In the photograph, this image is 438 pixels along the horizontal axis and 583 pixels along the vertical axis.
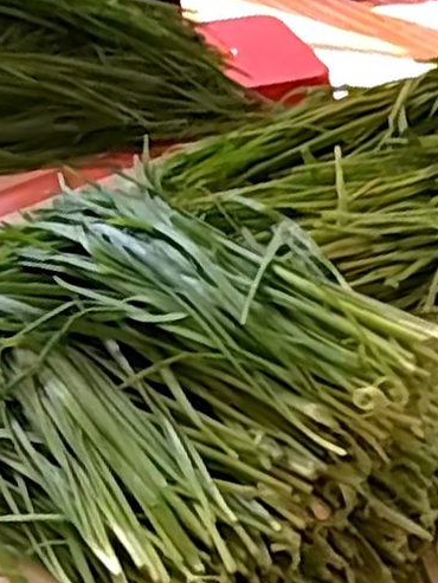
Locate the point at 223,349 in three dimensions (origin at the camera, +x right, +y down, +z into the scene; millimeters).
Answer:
(2, 24, 378)

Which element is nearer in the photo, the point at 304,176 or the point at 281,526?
the point at 281,526

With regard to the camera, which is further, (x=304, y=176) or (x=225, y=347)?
(x=304, y=176)

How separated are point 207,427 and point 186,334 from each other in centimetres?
4.1

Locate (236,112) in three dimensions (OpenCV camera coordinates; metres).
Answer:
(0.013, -0.144, 0.737)

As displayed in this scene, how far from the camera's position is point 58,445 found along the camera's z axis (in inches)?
15.81

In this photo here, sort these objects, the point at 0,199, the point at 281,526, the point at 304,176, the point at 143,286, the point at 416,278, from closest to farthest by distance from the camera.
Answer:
1. the point at 281,526
2. the point at 143,286
3. the point at 416,278
4. the point at 304,176
5. the point at 0,199

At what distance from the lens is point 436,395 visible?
1.292 feet

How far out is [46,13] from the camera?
72.6cm

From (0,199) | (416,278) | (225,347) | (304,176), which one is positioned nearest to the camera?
(225,347)

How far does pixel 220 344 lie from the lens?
0.378 meters

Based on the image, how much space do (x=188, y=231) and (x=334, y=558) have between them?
16.8 cm

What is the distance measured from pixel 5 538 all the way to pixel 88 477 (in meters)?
0.073

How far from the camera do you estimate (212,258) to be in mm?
419

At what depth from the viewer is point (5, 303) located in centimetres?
45.7

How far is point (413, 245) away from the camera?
1.597 ft

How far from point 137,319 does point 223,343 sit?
49 mm

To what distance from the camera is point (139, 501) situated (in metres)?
0.363

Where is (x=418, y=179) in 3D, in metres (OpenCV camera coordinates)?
(0.116, -0.066, 0.540)

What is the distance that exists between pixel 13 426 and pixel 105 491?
3.08 inches

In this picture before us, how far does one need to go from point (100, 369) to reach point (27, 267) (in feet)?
0.269

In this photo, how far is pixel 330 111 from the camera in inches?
23.84
